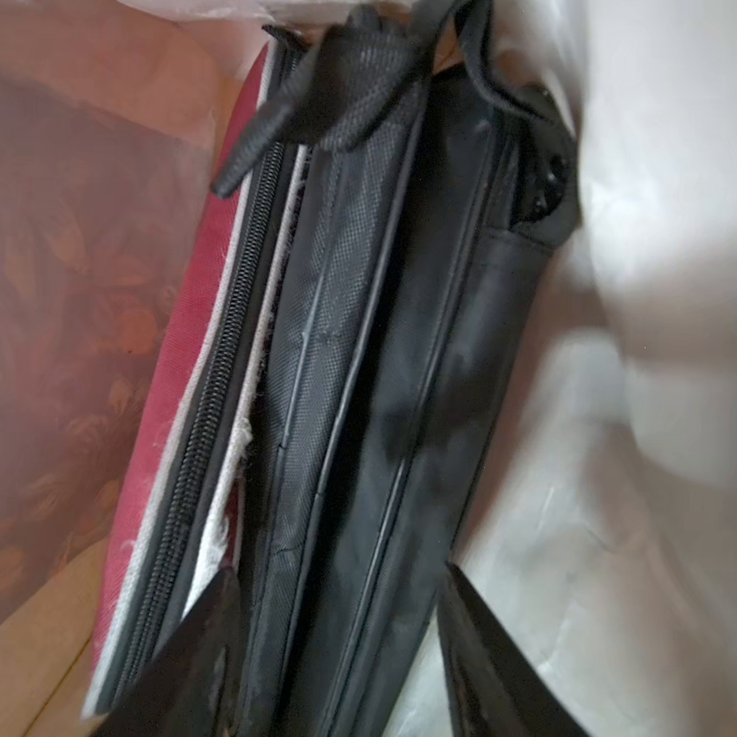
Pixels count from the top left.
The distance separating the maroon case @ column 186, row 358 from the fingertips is 8.5 centimeters.
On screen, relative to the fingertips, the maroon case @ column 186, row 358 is higher.
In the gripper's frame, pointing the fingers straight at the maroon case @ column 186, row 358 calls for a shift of 5.1 centimeters to the left and 2.5 centimeters up.
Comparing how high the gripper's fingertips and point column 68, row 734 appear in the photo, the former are higher.
